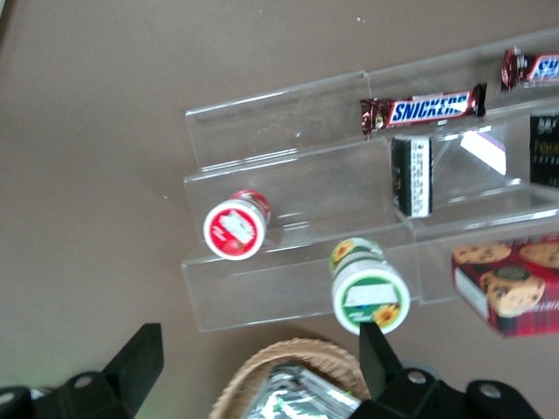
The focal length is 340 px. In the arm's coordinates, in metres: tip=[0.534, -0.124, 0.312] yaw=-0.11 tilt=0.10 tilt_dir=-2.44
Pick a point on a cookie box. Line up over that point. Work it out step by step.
Cookie box: at (507, 278)
Spot straight below the gripper: (293, 202)
Error right in the image ≈ 0.169 m
Error up in the image ≈ -0.021 m
Image right, in the arm's axes = (cos(yaw), sin(yaw)) = (cos(-0.11), sin(-0.11)) = (0.994, -0.110)
Image up, in the arm's axes = (-sin(yaw), cos(yaw)) = (0.110, 0.994)
Move = error right × image right + error up × image up = 0.169 × (0.994, -0.110) + (-0.021) × (0.110, 0.994) = (0.166, -0.039) m
New position = tip + move = (0.534, -0.124) + (0.166, -0.039) = (0.700, -0.163) m
Distance to move = √(0.166² + (-0.039)²) = 0.171 m
Lined up to begin with (within 0.02 m)? 0.171 ≥ 0.02, so no
